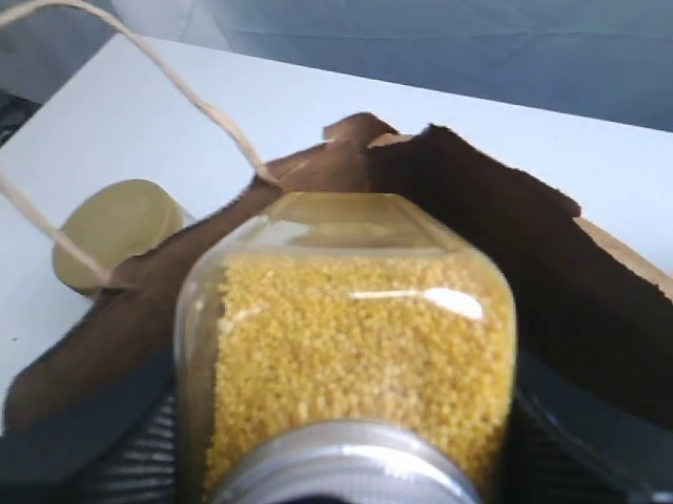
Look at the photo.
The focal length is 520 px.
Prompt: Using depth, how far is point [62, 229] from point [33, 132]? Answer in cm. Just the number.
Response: 46.5

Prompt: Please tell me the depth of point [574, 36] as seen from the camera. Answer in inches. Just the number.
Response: 28.7

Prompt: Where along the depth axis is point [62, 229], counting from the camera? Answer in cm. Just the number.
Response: 38.6

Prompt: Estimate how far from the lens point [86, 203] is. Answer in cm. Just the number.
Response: 39.6

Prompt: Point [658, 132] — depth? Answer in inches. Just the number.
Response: 18.5

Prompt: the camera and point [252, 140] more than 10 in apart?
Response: yes

